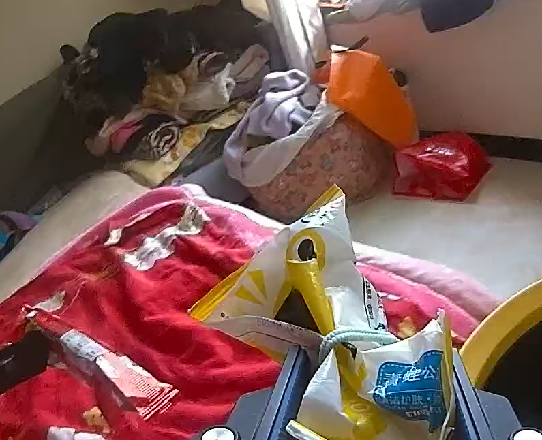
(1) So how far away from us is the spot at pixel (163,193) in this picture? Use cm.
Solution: Depth: 88 centimetres.
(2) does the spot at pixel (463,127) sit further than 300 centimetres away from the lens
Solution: no
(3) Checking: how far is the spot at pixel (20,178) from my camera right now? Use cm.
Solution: The camera is 194 centimetres from the spot at pixel (20,178).
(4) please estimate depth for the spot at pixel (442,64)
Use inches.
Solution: Somewhere near 56 inches.
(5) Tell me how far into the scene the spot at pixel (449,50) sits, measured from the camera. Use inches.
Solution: Estimated at 54 inches.
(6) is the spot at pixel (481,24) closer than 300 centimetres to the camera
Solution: yes
